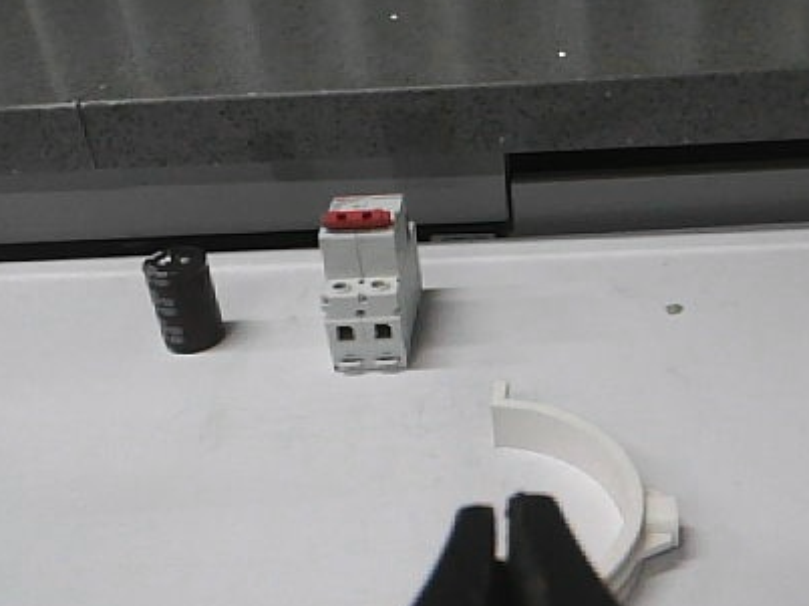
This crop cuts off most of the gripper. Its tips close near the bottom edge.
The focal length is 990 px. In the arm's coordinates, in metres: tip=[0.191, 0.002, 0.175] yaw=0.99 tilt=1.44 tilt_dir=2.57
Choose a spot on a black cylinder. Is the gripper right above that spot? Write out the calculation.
Black cylinder: pixel (180, 288)
Spot straight below the gripper: below the image
Gap right in the image ≈ -0.166 m
Gap up in the image ≈ 0.333 m
Image right, in the arm's axes = (cos(yaw), sin(yaw)) = (cos(0.99), sin(0.99)) = (0.549, 0.836)
Image up, in the arm's axes = (-sin(yaw), cos(yaw)) = (-0.836, 0.549)
Move = gap right × image right + gap up × image up = -0.166 × (0.549, 0.836) + 0.333 × (-0.836, 0.549) = (-0.370, 0.044) m
New position = tip + move = (0.191, 0.002) + (-0.370, 0.044) = (-0.179, 0.046) m
Distance to move = √((-0.370)² + 0.044²) = 0.373 m
Lined up (within 0.02 m)? 0.373 ≥ 0.02, so no
